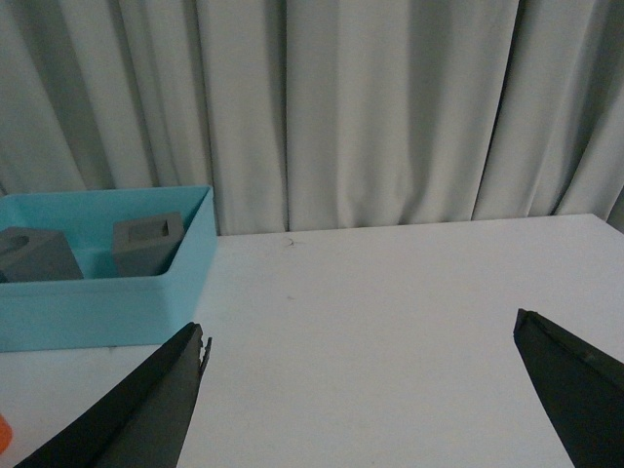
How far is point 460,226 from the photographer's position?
2.229ft

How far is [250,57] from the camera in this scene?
52.3cm

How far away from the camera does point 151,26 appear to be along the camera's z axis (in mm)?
480

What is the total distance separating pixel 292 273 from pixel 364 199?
0.632ft

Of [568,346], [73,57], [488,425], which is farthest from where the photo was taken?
[73,57]

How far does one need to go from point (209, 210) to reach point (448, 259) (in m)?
0.374

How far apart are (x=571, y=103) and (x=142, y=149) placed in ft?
2.185

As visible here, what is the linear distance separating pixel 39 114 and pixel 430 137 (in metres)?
0.569

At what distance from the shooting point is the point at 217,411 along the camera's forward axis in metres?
0.385

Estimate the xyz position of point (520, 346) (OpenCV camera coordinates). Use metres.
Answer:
(0.055, 0.029, 0.102)

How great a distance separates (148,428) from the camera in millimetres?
73

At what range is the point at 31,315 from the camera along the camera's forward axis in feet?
1.391

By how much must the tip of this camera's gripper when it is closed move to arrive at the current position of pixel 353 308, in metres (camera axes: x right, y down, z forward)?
(0.046, 0.069, 0.408)

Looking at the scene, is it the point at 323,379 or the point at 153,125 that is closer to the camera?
the point at 323,379

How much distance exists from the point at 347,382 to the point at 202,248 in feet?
0.896

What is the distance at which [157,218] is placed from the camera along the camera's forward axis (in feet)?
1.796

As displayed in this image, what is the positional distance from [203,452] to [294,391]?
0.338 feet

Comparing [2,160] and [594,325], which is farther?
[2,160]

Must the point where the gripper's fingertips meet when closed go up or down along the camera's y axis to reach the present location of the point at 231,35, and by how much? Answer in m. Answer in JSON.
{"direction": "up", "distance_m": 0.286}

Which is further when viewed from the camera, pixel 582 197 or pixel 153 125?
pixel 582 197

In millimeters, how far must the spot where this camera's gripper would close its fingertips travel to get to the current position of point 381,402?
326

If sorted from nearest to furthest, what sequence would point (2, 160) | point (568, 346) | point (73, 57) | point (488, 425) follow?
point (568, 346), point (488, 425), point (73, 57), point (2, 160)

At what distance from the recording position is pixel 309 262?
0.600 meters

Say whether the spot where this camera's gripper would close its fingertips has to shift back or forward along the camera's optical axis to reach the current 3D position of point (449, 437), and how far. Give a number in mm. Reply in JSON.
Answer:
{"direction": "forward", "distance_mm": 253}

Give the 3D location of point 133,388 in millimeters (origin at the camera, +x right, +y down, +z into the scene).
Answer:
(-35, 29, 74)

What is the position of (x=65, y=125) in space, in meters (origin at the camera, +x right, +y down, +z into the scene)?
(-0.361, -0.166, 0.563)

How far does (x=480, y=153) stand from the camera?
2.022 feet
